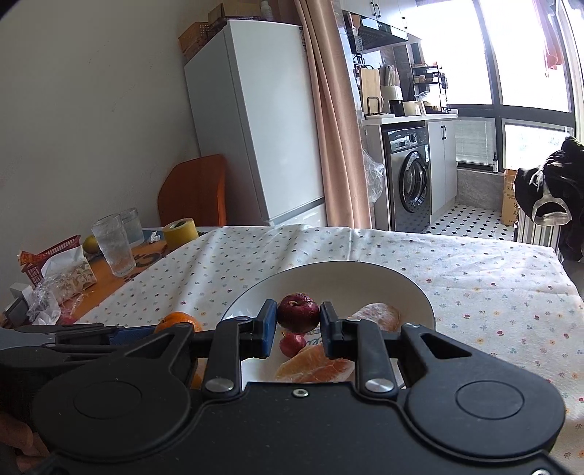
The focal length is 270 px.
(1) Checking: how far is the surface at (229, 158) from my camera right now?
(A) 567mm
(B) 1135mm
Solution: B
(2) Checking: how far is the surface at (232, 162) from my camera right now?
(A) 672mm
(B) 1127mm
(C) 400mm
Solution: B
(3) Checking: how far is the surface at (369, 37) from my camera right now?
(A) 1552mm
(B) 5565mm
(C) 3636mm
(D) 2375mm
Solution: A
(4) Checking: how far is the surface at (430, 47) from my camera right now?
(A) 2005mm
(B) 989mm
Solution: A
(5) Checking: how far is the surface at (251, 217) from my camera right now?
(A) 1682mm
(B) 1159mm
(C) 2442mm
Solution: B
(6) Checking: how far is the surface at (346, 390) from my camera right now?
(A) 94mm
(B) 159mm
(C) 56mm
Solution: C
